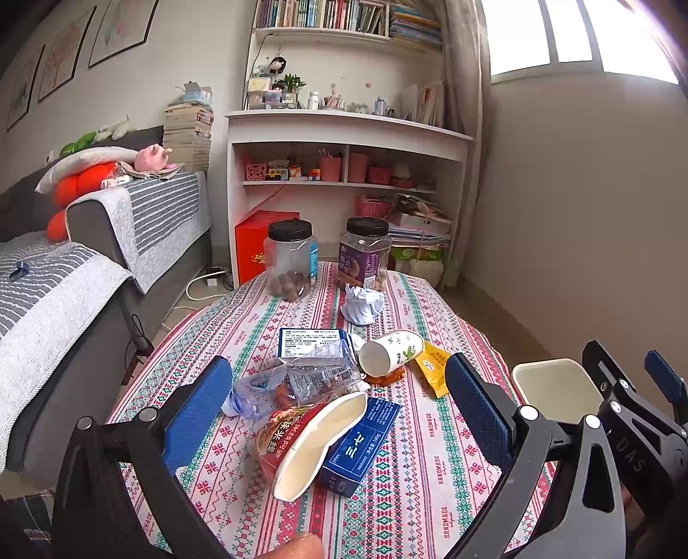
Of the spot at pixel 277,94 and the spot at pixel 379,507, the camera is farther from the spot at pixel 277,94.
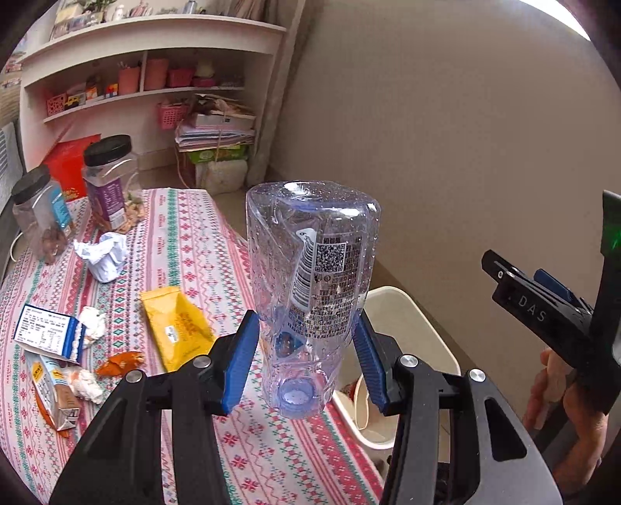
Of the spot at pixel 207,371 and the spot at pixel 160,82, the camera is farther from the spot at pixel 160,82.
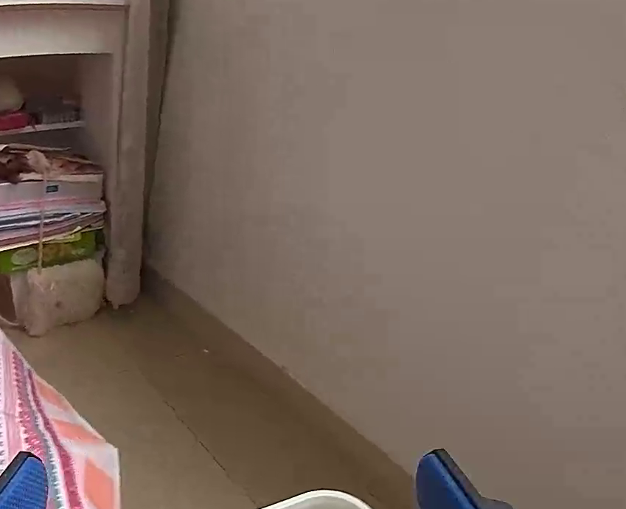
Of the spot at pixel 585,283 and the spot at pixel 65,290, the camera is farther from the spot at pixel 65,290.
